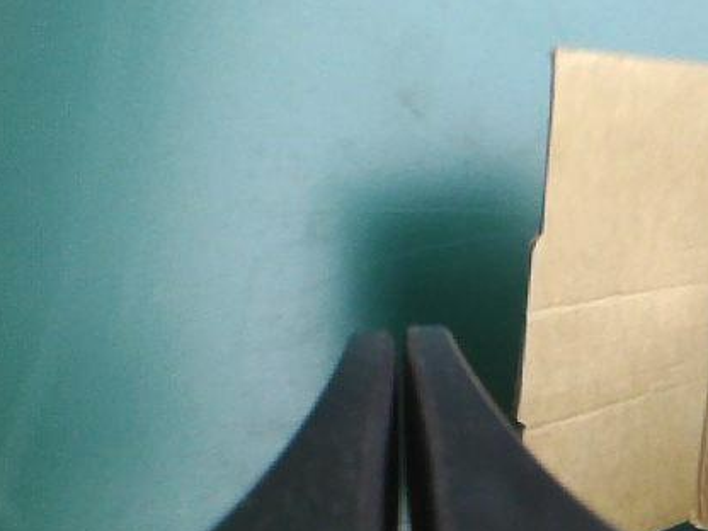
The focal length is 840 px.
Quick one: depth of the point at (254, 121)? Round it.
33 centimeters

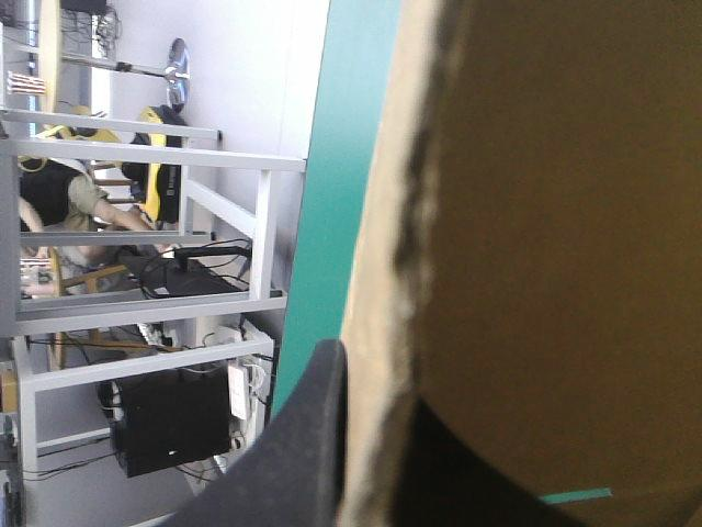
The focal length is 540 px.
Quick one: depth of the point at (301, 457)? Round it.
7 centimeters

